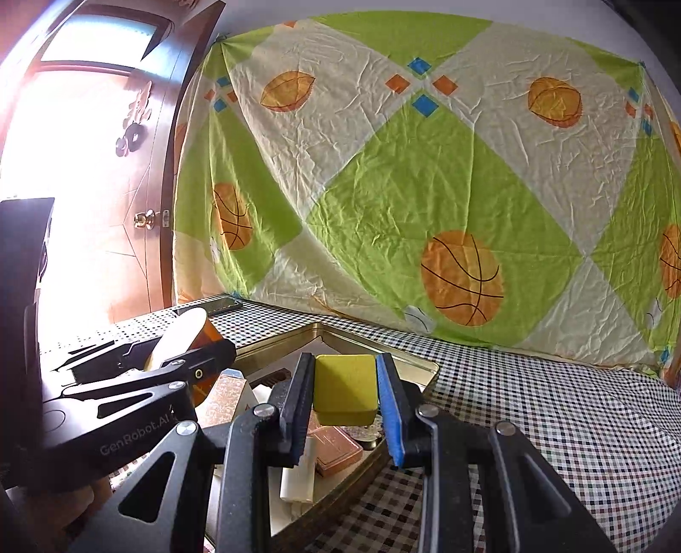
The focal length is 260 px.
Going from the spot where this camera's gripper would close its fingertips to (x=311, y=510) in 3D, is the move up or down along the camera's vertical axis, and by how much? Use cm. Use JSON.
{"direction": "down", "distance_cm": 8.3}

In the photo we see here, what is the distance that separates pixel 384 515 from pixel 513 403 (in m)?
0.238

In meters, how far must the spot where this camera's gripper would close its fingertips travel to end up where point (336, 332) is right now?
0.244

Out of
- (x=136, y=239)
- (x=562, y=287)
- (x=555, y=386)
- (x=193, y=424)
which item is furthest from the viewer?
(x=136, y=239)

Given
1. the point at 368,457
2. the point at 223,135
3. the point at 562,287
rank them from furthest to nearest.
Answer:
the point at 223,135 → the point at 562,287 → the point at 368,457

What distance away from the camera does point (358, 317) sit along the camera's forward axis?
529mm

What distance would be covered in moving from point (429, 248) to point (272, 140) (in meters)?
0.390

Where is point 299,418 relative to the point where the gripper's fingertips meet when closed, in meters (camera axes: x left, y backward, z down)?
(0.015, 0.053, 0.004)

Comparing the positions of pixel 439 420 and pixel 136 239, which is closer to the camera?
pixel 439 420

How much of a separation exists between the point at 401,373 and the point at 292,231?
1.182 feet

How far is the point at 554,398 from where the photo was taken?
0.875 ft

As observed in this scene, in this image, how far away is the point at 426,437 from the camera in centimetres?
6.6

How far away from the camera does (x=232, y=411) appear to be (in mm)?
159

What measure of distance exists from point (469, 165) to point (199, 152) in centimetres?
65.2

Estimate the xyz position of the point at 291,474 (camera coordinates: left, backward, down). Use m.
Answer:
(0.033, -0.134, 0.115)

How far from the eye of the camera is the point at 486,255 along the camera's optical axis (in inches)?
14.98

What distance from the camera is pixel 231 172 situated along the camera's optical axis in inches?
20.91

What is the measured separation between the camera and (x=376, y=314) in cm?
51.0

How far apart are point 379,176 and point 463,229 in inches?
6.60

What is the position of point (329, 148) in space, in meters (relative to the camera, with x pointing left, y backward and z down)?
(0.027, -0.438, -0.272)

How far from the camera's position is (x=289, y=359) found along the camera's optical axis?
33.9 cm

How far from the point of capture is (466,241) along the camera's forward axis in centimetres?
38.9

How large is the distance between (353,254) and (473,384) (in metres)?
0.305

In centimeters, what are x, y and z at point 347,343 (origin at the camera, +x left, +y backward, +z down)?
(-0.6, -36.2, 7.1)

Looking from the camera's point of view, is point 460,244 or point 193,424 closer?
point 193,424

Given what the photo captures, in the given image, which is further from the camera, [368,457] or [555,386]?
[555,386]

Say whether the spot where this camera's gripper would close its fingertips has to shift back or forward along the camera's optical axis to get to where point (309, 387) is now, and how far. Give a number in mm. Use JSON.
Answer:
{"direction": "back", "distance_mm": 34}
